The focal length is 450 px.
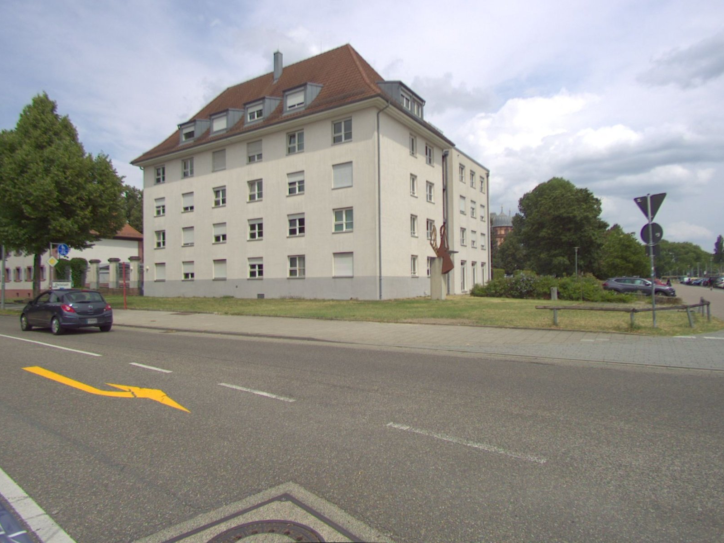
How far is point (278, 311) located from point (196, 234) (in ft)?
57.2

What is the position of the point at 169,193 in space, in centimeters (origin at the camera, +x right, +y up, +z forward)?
(-1603, 628, 3679)

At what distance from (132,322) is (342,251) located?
12.8 metres

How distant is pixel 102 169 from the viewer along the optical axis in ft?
76.7

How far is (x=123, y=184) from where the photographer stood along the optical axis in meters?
24.7

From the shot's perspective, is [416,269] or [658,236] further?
[416,269]

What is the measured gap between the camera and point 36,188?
22.3m

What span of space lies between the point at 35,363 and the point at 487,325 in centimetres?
1155

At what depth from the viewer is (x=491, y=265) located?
4640 cm

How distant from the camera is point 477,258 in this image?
42768 millimetres

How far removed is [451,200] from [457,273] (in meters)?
5.96

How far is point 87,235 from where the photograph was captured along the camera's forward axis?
23.7m

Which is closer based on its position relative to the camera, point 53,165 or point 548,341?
point 548,341

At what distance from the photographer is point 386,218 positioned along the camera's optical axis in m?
27.7

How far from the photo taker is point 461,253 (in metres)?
39.0

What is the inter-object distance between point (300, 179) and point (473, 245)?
65.0 ft

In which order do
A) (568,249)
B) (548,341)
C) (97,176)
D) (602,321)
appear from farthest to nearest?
(568,249), (97,176), (602,321), (548,341)

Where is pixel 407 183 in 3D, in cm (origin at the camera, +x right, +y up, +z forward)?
(301, 576, 3038)

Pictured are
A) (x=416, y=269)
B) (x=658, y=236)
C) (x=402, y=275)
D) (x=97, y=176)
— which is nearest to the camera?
(x=658, y=236)

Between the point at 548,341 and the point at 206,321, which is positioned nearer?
the point at 548,341

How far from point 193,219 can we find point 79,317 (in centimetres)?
2329

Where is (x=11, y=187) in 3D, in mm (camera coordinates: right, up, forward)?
(-17051, 3977, 21062)

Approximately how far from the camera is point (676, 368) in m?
7.92
